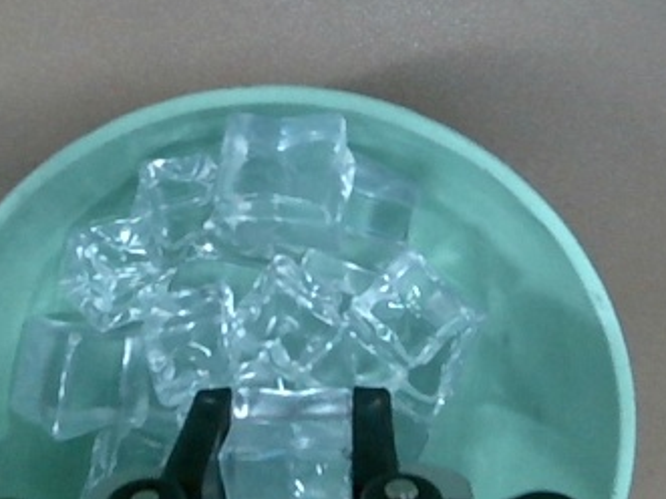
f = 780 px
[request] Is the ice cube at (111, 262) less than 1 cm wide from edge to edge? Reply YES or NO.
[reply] NO
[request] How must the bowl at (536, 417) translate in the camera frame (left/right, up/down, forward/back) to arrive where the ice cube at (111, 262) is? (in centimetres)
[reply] 9.0 to the left, 3.2 up and 0.3 forward
